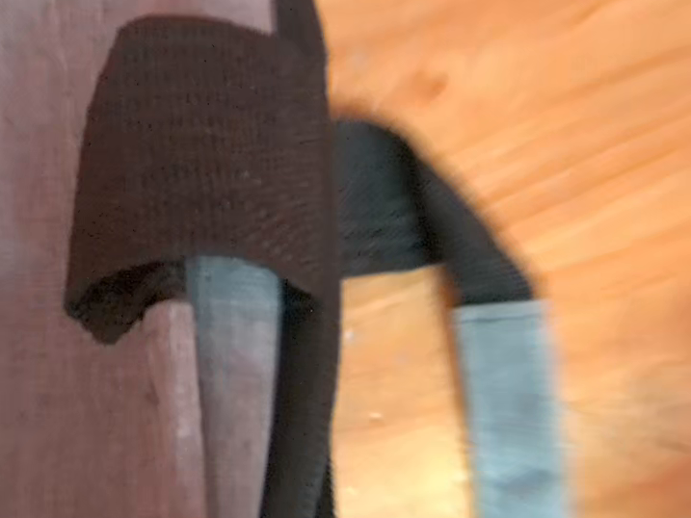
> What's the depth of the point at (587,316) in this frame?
19.0 centimetres
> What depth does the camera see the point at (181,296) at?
9.4 centimetres
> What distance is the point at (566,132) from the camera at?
19.6 centimetres
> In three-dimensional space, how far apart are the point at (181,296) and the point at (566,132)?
13.5 centimetres
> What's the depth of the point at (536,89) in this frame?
19.5 centimetres
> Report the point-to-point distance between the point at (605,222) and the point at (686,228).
2.3 centimetres
